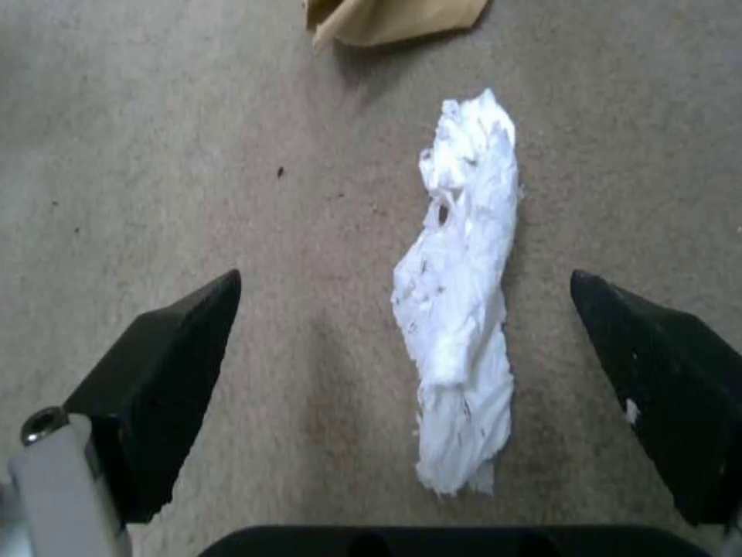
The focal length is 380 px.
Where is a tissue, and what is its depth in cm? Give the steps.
Location: (447, 296)
Edges: (394, 288), (502, 293)
Apparent size = √((502 − 394)² + (293 − 288)²) = 108 px
Actual size ≈ 3.8 cm
Distance = focal length × actual size ÷ apparent size = 380 × 3.8 ÷ 108 = 13.4 cm
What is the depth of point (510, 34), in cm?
19.4
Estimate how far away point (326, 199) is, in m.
0.17
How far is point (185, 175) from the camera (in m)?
0.19
